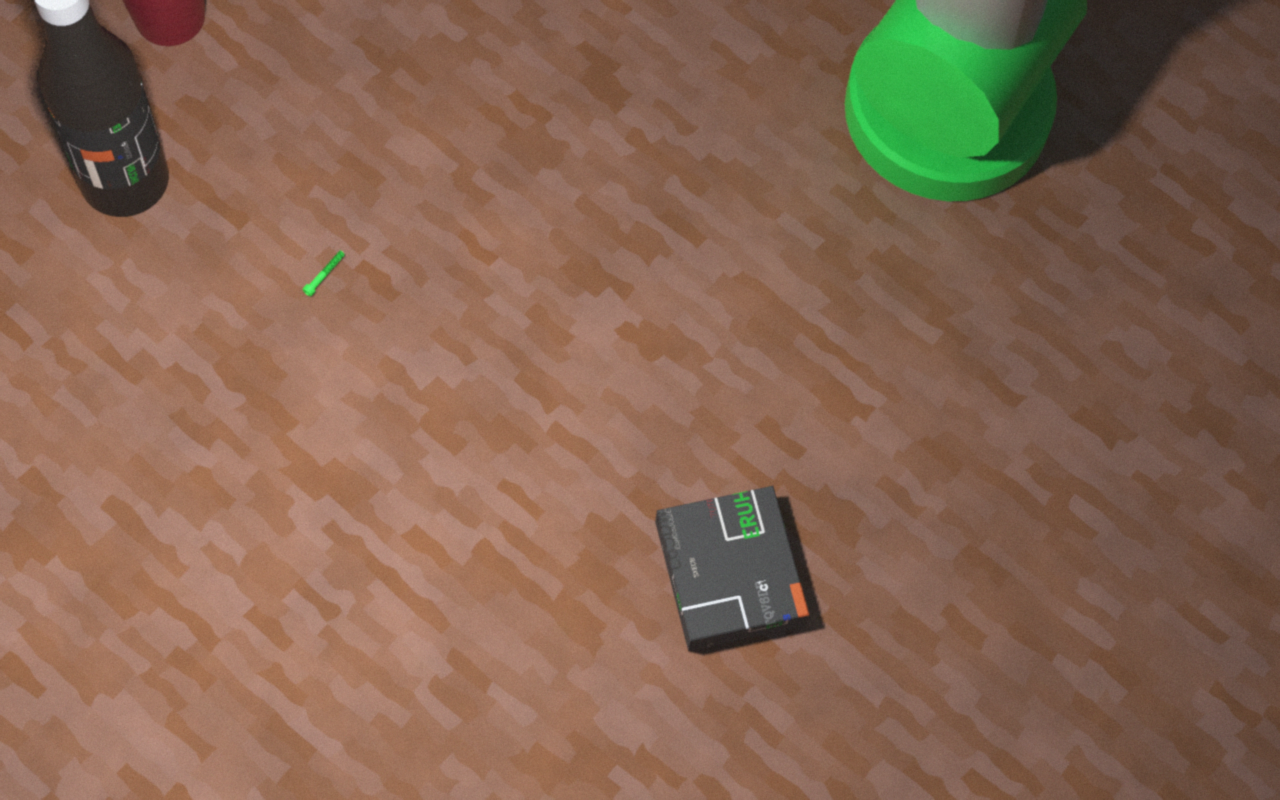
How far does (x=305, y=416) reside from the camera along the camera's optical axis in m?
1.48

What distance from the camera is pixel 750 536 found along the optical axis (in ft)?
4.72

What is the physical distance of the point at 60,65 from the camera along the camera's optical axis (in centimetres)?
138.1

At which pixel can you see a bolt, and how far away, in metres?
(322, 274), 1.516 metres

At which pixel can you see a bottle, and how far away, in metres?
(100, 111), 1.408 metres

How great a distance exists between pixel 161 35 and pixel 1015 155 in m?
0.58

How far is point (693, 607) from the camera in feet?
4.66

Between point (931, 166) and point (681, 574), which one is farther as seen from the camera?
point (931, 166)

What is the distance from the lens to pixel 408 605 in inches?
56.56

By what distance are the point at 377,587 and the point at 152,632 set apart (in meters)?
0.14

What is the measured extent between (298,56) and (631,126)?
0.772 ft

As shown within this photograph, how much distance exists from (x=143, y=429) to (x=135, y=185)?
16.2 centimetres

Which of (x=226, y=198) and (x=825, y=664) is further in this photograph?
(x=226, y=198)

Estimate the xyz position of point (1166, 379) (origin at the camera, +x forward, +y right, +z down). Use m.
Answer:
(1.518, 0.348, -0.014)

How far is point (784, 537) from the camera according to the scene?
1.44 meters

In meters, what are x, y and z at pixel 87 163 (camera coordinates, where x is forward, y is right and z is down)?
(1.467, -0.353, -0.151)

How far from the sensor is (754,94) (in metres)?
1.59

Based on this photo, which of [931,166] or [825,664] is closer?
[825,664]

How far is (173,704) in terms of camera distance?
1.41 metres
